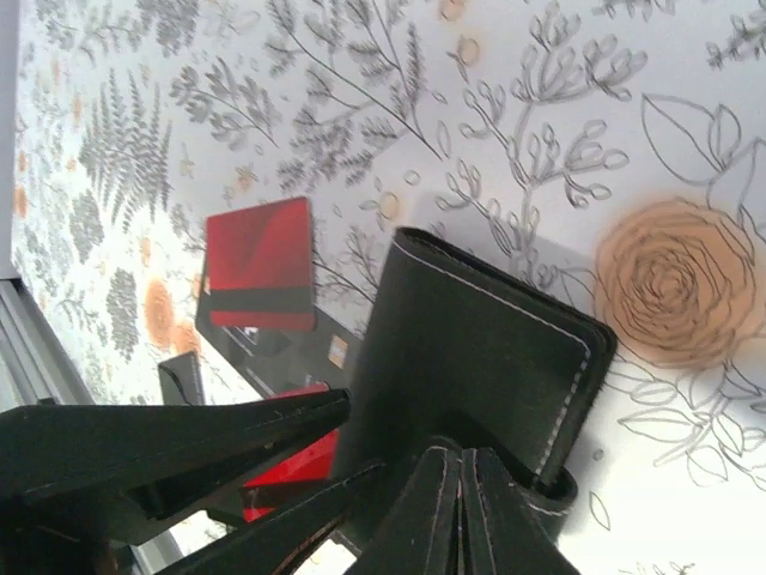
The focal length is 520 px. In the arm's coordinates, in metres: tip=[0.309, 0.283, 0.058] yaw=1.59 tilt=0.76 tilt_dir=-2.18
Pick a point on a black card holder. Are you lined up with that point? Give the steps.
Black card holder: pixel (485, 359)
Spot straight below the gripper: (554, 432)
Offset right in the image ≈ -0.019 m
Offset up in the image ≈ 0.016 m
Image right, in the arm's axes = (cos(yaw), sin(yaw)) = (cos(1.59), sin(1.59)) = (-0.019, 1.000)
Image up, in the arm's axes = (-sin(yaw), cos(yaw)) = (-1.000, -0.019)
Move = offset right × image right + offset up × image up = -0.019 × (-0.019, 1.000) + 0.016 × (-1.000, -0.019) = (-0.016, -0.019) m
Goal = tip + move = (0.309, 0.283) + (-0.016, -0.019) = (0.293, 0.264) m
Distance to move = √((-0.016)² + (-0.019)²) = 0.025 m
Lined up (within 0.02 m)? 0.025 ≥ 0.02, so no
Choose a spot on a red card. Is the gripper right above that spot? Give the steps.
Red card: pixel (259, 236)
Spot straight below the gripper: (554, 432)
Offset right in the image ≈ -0.154 m
Offset up in the image ≈ 0.057 m
Image right, in the arm's axes = (cos(yaw), sin(yaw)) = (cos(1.59), sin(1.59)) = (-0.019, 1.000)
Image up, in the arm's axes = (-sin(yaw), cos(yaw)) = (-1.000, -0.019)
Move = offset right × image right + offset up × image up = -0.154 × (-0.019, 1.000) + 0.057 × (-1.000, -0.019) = (-0.054, -0.155) m
Goal = tip + move = (0.309, 0.283) + (-0.054, -0.155) = (0.255, 0.128) m
Distance to move = √((-0.054)² + (-0.155)²) = 0.164 m
Lined up (within 0.02 m)? 0.164 ≥ 0.02, so no
